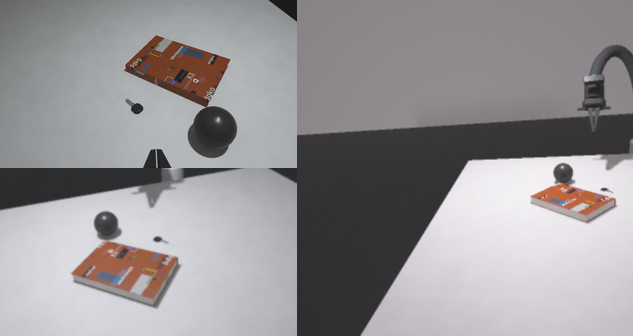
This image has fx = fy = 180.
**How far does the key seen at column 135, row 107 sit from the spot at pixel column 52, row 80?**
219 millimetres

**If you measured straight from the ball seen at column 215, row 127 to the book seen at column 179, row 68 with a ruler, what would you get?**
172 millimetres

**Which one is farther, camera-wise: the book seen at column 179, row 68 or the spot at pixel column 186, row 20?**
The spot at pixel column 186, row 20

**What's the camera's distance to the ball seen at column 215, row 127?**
261 millimetres

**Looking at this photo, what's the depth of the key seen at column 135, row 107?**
361 millimetres

